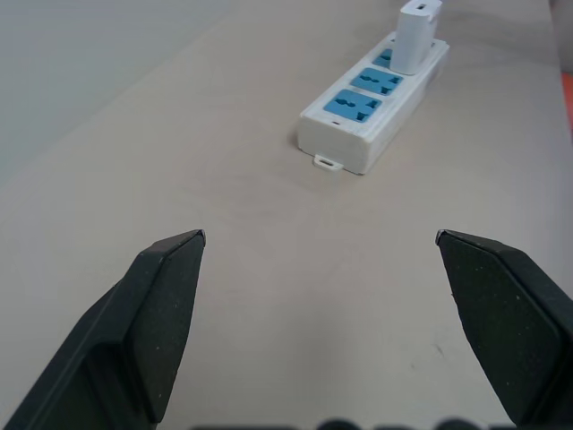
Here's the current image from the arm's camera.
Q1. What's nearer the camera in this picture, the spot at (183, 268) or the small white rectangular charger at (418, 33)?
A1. the spot at (183, 268)

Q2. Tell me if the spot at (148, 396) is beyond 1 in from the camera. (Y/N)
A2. Y

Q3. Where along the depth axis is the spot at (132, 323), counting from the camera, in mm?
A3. 60 mm

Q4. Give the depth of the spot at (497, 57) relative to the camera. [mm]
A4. 364 mm

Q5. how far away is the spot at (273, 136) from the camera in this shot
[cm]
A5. 29.0 cm

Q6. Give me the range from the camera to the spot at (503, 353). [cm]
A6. 7.2 cm

